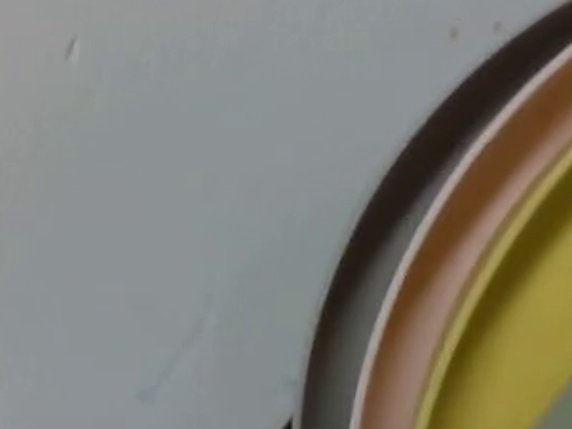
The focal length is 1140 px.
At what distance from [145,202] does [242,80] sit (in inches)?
1.74

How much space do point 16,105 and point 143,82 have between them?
0.04 m

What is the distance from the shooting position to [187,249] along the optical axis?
33.3 cm

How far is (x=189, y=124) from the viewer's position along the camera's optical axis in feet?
1.07

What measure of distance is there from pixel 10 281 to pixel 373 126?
115 mm

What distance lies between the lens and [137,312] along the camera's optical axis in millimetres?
332

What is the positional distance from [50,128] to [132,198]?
0.101 ft

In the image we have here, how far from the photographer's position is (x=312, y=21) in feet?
1.09

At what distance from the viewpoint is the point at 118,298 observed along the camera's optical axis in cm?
33.0

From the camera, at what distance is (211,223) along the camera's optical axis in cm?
33.4

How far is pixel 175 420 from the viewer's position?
1.128ft

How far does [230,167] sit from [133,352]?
61mm

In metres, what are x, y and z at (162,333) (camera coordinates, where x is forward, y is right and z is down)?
(0.336, -0.036, 0.035)

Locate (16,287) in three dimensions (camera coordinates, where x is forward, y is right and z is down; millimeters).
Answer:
(319, -76, 21)

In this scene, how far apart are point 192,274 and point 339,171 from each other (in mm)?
53

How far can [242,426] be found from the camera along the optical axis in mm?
351

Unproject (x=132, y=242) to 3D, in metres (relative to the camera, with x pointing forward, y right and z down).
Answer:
(0.327, -0.044, 0.008)

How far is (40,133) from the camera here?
0.31m
